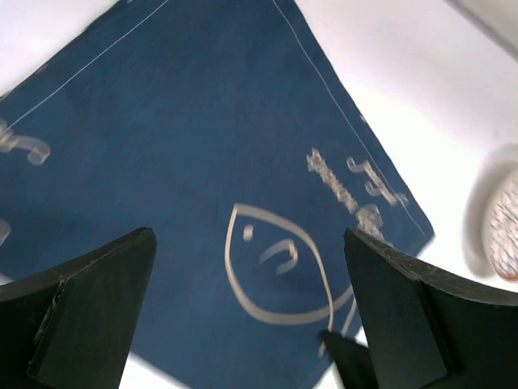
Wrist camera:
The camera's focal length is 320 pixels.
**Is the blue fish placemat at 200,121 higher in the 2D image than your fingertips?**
Yes.

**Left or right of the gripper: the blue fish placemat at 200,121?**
Should be left.

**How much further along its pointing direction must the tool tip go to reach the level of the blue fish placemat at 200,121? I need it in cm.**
16.7 centimeters ahead.

